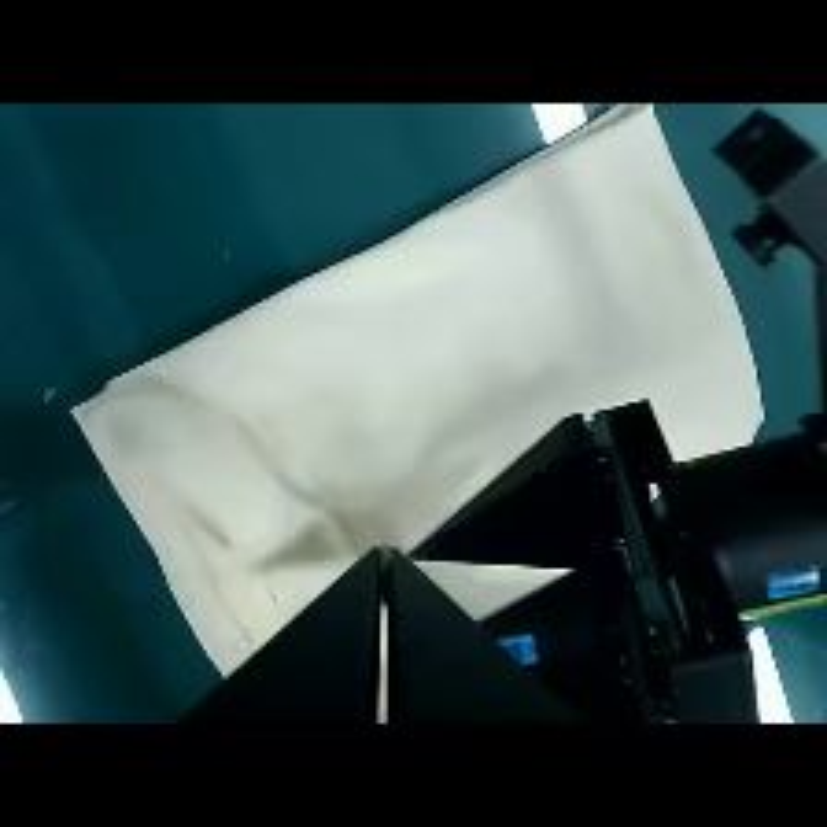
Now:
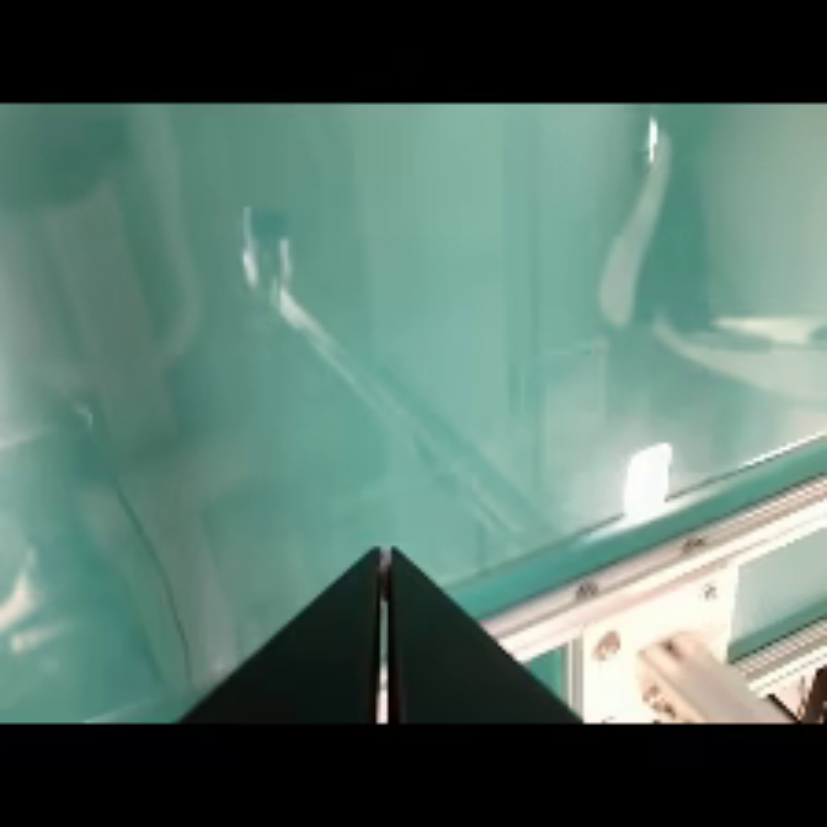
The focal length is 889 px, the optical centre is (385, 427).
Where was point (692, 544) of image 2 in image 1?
out of view
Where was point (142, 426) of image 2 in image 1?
out of view
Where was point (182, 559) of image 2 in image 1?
out of view
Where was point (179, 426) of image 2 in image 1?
out of view
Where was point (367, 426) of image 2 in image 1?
out of view
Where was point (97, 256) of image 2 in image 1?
out of view
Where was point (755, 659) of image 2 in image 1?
out of view
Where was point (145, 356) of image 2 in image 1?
out of view
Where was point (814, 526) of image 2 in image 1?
out of view
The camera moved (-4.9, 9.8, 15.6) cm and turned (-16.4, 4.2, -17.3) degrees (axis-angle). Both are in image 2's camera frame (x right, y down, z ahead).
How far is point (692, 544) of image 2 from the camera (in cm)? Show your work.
In image 1: out of view, so can't triangulate
Estimated depth: about 47.9 cm
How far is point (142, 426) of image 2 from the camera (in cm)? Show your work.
In image 1: out of view, so can't triangulate
Estimated depth: about 31.9 cm
